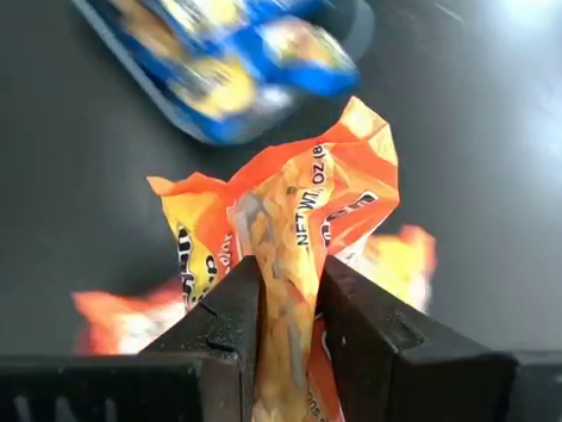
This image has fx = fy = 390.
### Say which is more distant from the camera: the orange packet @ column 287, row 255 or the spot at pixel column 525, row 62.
spot at pixel column 525, row 62

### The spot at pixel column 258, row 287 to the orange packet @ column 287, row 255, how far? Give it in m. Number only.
0.013

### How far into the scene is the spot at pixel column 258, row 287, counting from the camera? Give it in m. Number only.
0.086

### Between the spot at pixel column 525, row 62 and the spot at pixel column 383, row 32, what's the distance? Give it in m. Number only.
0.140

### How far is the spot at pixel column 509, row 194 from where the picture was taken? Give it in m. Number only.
0.354

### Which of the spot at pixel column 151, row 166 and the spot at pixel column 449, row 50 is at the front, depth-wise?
spot at pixel column 151, row 166

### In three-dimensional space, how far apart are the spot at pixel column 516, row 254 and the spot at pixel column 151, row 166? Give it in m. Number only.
0.320

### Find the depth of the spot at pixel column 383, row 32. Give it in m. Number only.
0.340

